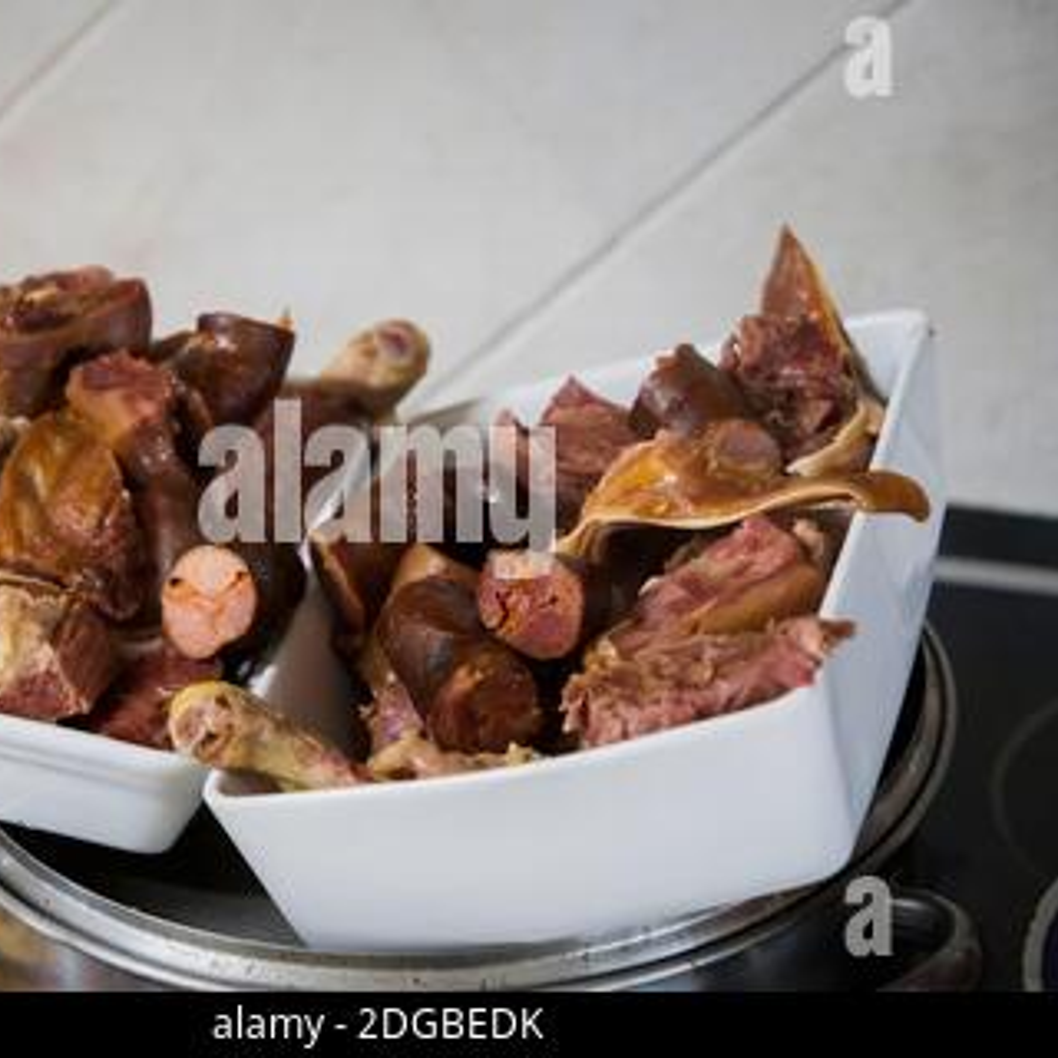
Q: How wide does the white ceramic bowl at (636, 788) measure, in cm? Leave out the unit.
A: 19.3
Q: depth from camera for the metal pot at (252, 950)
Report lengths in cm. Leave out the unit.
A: 81.5
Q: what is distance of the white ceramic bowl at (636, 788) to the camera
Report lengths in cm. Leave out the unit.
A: 75.5
